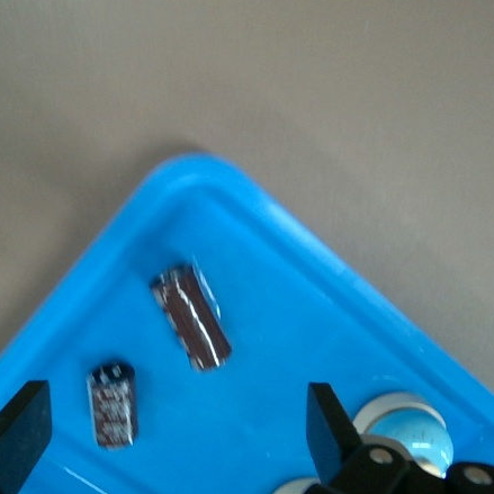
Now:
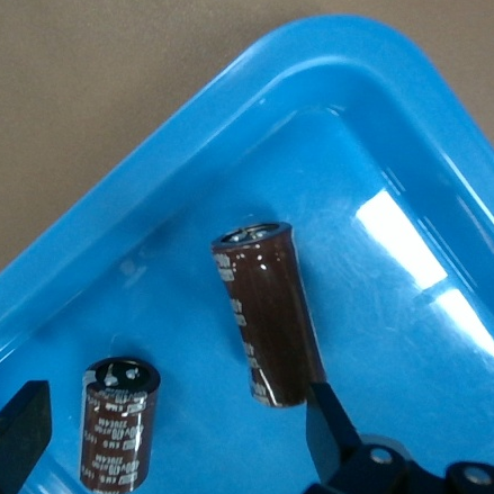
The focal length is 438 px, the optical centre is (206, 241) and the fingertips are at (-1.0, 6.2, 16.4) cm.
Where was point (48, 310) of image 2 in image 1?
[55, 341]
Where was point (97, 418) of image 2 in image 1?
[100, 402]
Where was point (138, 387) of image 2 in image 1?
[122, 378]
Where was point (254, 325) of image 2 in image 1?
[181, 328]
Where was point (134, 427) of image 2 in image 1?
[124, 403]
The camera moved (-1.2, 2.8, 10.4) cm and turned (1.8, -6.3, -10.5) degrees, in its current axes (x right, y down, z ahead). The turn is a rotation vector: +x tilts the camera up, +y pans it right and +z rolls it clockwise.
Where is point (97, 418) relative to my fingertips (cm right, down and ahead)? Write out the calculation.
Same point in image 1: (100, 402)
Lens distortion: small
Without the rotation = (100, 402) rotated by (-1.8, 6.3, 10.5) degrees = (120, 396)
Shift in x = 120 - 97 = 23 px
Pixels from centre = 120 - 206 = -86 px
Depth = (focal length * move right - pixels from centre * move ahead) / shift = (438 * (-1.2) - (-86) * 10.4) / 23 = (-525.6 - (-894.4)) / 23 = 368.8 / 23 = 16.0 cm
Right of the camera = (x - centre x) * depth / focal length = (97 - 206) * 16.0 / 438 = -4.0 cm
Down from the camera = (y - centre y) * depth / focal length = (418 - 241) * 16.0 / 438 = 6.5 cm
Offset = (right, down, depth) - fingertips = (-4.0, 6.5, 16.0) - (-1.0, 6.2, 16.4) = (-3.0, 0.3, -0.4) cm
If I closed now, would that point be between the fingertips? maybe
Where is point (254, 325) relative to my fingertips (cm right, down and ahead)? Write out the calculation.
Same point in image 1: (181, 328)
Lens distortion: small
Without the rotation = (181, 328) rotated by (-1.8, 6.3, 10.5) degrees = (212, 340)
Shift in x = 212 - 254 = -42 px
Pixels from centre = 212 - 206 = 6 px
Depth = (focal length * move right - pixels from centre * move ahead) / shift = (438 * (-1.2) - 6 * 10.4) / (-42) = (-525.6 - 62.4) / (-42) = -588 / (-42) = 14.0 cm
Right of the camera = (x - centre x) * depth / focal length = (254 - 206) * 14.0 / 438 = 1.5 cm
Down from the camera = (y - centre y) * depth / focal length = (325 - 241) * 14.0 / 438 = 2.7 cm
Offset = (right, down, depth) - fingertips = (1.5, 2.7, 14.0) - (-1.0, 6.2, 16.4) = (2.5, -3.5, -2.4) cm
If I closed now, would that point be between the fingertips? no
